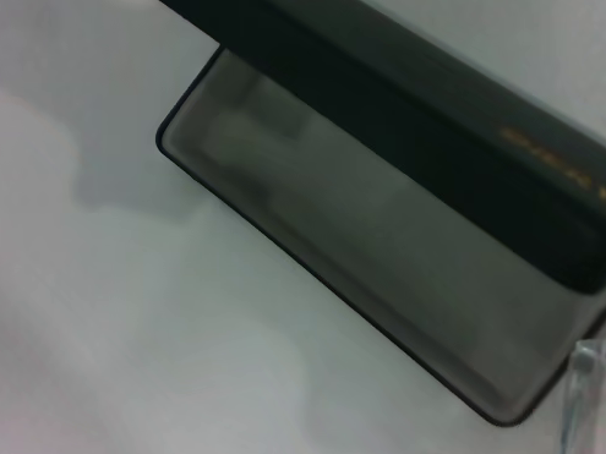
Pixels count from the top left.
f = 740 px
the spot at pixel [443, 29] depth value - 259mm
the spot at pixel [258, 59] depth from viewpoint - 208mm
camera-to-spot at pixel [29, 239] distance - 314mm
